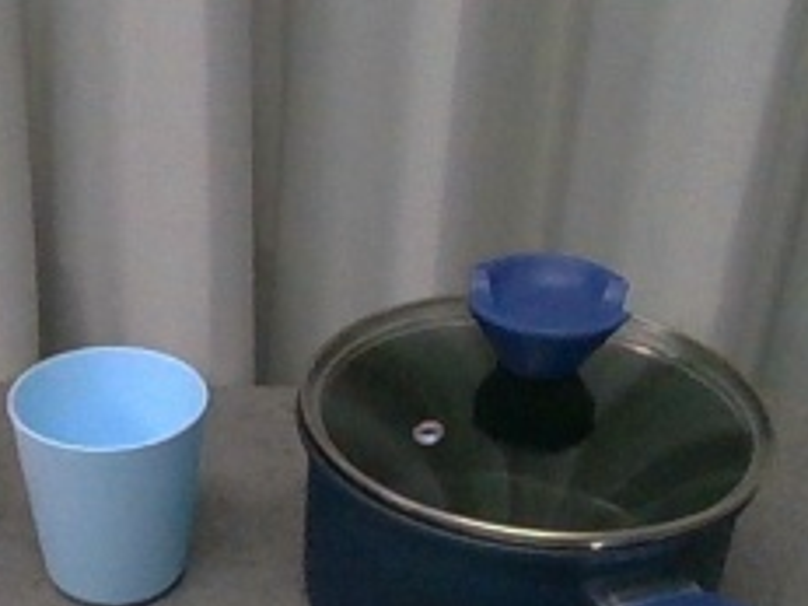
The blue cup: how long? -> 0.11 m
Tell me the width of the blue cup in the real world. -> 0.07 m
Give me the range from the camera to the blue cup. -> 0.51 m
